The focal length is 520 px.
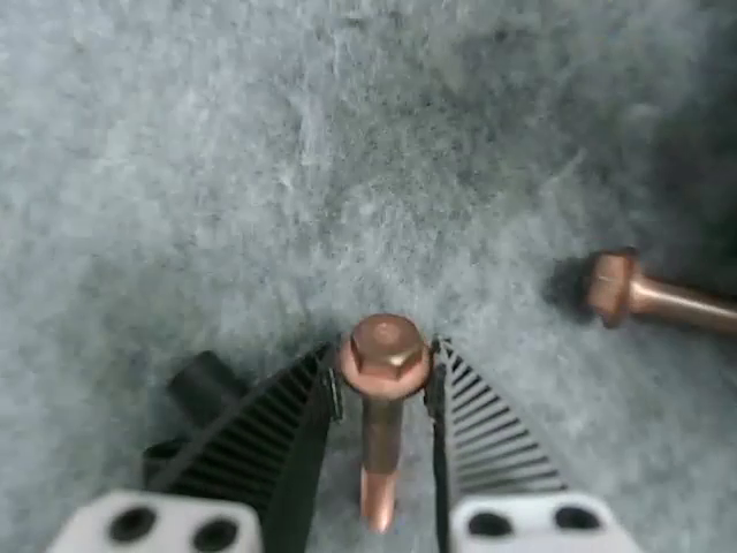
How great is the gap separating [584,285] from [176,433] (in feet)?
0.462

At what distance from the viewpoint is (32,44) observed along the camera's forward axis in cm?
20.7

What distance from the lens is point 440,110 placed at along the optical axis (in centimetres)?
16.0

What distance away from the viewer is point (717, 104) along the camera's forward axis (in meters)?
0.139

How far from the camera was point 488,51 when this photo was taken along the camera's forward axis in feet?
0.514

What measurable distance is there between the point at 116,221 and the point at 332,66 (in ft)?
0.315

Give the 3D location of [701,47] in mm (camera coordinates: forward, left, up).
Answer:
(141, -91, 62)

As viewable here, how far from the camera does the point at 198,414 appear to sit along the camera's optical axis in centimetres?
16.0

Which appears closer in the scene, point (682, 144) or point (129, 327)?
point (682, 144)

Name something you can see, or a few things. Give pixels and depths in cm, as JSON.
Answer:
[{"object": "grey carpet", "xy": [288, 174], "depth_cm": 17.3}, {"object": "loose bolt", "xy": [650, 296], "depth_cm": 13.1}, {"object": "copper bolt", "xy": [382, 451], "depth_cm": 13.1}]

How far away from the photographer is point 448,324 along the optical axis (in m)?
0.156

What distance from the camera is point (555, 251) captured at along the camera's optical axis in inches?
5.86

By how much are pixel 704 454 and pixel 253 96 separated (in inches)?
6.79

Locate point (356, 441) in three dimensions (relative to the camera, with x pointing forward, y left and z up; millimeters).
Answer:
(162, 4, -51)

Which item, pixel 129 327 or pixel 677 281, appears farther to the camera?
pixel 129 327

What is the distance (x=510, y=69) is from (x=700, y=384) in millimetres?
102

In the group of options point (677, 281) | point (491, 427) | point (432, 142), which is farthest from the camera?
point (432, 142)

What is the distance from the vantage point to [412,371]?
0.116m
